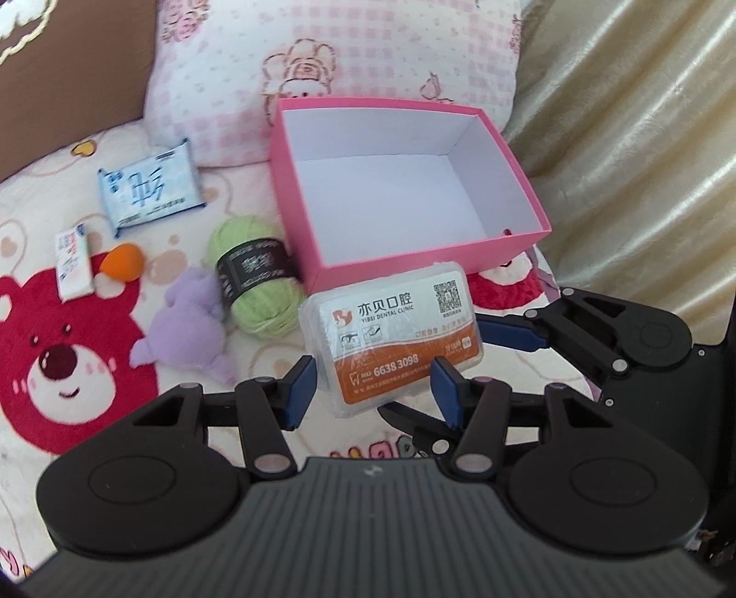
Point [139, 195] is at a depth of 30.6 centimetres.
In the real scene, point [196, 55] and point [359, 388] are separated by 38.8 centimetres, point to point.
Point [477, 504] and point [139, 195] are 40.0 centimetres apart.
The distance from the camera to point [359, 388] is 14.4 centimetres.
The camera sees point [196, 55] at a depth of 28.8 centimetres.
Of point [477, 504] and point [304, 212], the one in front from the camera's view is point [477, 504].
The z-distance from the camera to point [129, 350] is 27.3 centimetres.
